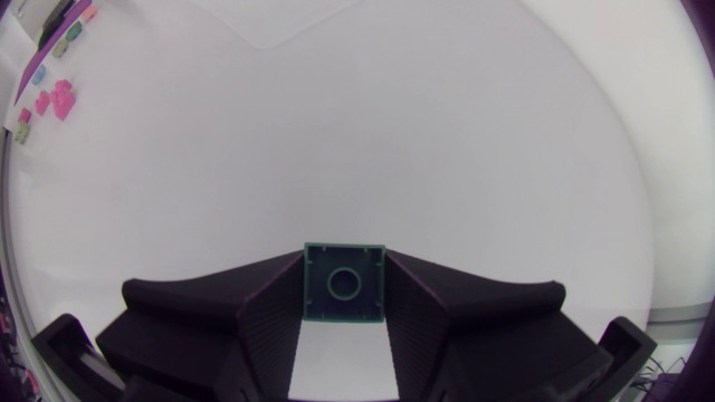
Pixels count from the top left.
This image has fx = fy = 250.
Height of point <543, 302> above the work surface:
115 millimeters
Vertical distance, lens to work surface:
153 millimeters
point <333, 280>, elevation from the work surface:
56 millimeters
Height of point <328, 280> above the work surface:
58 millimeters
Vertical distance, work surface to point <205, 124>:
0 millimeters
